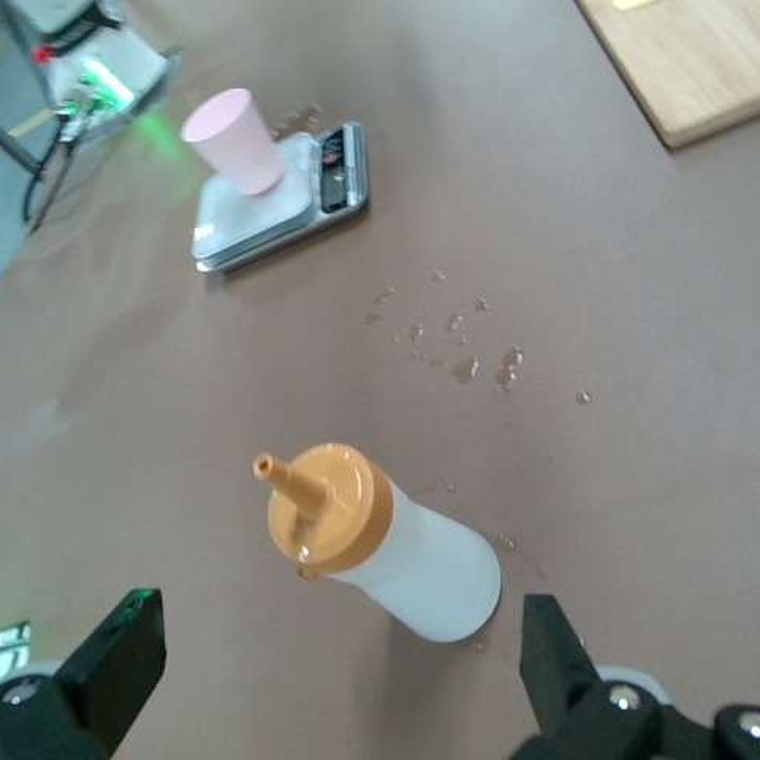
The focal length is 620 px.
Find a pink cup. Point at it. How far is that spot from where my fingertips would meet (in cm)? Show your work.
Where the fingertips would meet: pixel (348, 605), depth ≈ 16.4 cm
Pink cup: pixel (228, 133), depth ≈ 58.2 cm
Ahead = object depth − fingertip depth = 58.2 − 16.4 = 41.8 cm
Right of the fingertips ≈ -14.2 cm
Down from the fingertips ≈ -29.7 cm
Total distance = √(ahead² + right² + down²) = √(41.8² + (-14.2)² + (-29.7)²) = 53.2 cm
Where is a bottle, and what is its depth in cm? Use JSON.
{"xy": [344, 521], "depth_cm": 24.9}
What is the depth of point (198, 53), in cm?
105.8
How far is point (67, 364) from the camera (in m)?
0.71
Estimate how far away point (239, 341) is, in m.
0.60
